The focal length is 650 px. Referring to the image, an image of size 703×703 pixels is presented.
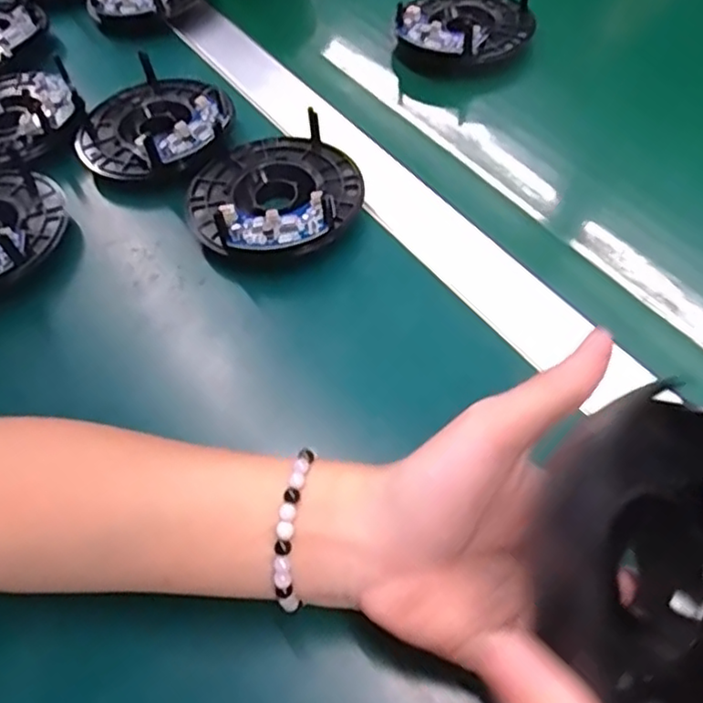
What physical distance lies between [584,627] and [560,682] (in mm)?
35

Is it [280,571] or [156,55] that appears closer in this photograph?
[280,571]

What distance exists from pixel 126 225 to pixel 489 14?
1.001ft

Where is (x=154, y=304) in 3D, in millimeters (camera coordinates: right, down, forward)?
(-109, -26, 355)

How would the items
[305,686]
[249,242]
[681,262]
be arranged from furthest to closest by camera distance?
[681,262]
[249,242]
[305,686]

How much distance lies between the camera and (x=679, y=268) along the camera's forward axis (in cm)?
118.9

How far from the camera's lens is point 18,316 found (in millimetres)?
355

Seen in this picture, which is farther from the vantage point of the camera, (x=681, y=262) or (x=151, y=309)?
(x=681, y=262)

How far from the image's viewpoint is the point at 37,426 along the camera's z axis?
0.812 feet

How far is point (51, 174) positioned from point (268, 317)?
189 mm

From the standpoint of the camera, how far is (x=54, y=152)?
41.7 cm

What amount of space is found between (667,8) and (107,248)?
1.105 metres

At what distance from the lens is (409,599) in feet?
0.689

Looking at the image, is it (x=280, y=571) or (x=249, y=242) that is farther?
(x=249, y=242)

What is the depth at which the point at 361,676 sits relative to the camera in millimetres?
242

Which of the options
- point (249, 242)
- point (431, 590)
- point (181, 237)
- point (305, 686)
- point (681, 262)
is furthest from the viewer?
point (681, 262)

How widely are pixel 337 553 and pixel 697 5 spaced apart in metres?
1.188

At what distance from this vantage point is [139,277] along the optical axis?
363mm

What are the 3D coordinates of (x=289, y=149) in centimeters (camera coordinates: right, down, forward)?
(-3.9, -12.7, 40.0)

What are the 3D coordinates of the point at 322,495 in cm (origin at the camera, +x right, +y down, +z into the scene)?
(-1.0, 4.9, 22.2)

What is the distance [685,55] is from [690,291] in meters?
0.404

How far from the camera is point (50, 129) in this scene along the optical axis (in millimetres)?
414

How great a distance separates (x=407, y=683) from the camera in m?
0.239
